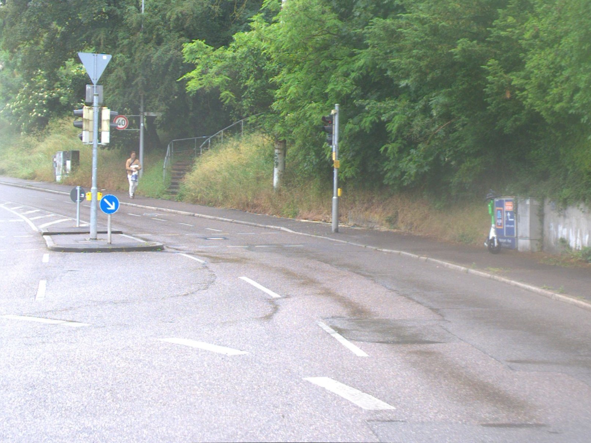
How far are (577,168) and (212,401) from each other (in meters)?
15.6

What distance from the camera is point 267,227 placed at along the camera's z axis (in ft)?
114

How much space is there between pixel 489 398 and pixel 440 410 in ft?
2.55

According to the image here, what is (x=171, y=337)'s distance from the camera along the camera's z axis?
13.3 m

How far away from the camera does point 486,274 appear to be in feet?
70.6

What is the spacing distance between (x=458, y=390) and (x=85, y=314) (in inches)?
252

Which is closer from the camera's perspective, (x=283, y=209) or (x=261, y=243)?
(x=261, y=243)

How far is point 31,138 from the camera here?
66690mm

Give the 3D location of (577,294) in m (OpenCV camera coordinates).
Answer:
(3.86, 1.00, 17.34)

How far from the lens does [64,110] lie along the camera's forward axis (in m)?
67.4

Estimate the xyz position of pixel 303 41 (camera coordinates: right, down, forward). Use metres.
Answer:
(0.19, -4.64, 32.82)

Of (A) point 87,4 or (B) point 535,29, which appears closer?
(B) point 535,29

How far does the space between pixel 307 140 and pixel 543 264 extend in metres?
14.7

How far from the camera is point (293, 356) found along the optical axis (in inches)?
468

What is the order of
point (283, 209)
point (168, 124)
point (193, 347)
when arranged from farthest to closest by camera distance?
1. point (168, 124)
2. point (283, 209)
3. point (193, 347)

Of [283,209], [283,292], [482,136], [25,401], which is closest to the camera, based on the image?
[25,401]

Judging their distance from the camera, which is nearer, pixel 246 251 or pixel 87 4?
pixel 246 251

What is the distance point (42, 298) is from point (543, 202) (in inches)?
467

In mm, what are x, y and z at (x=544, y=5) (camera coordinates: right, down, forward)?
(4616, -3979, 23468)

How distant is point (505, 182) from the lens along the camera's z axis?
97.4ft

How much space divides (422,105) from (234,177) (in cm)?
1361

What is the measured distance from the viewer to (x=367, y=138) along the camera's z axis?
33.6 meters

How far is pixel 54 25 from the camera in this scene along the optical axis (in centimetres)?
5198
